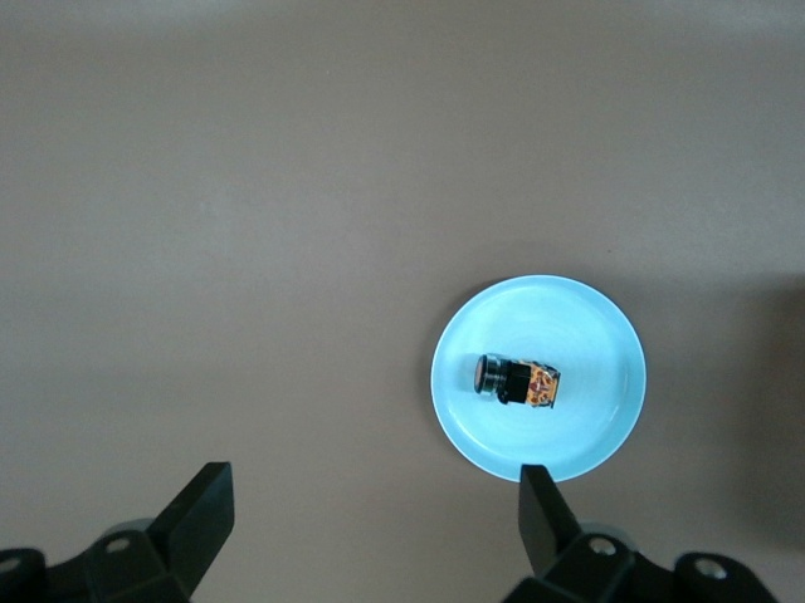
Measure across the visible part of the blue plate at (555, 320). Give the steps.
Actual span ≈ 18.4 cm
Edges: (432, 378), (645, 378)
Span in the image = 645 − 432 = 213 px
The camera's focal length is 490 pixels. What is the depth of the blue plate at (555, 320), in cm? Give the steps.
Distance = focal length × actual span ÷ span in the image = 490 × 18.4 ÷ 213 = 42.3 cm
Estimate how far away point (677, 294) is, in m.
0.428
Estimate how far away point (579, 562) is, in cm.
9.9
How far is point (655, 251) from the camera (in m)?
0.426
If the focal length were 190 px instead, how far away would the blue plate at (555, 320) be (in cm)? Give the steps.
Distance = focal length × actual span ÷ span in the image = 190 × 18.4 ÷ 213 = 16.4 cm
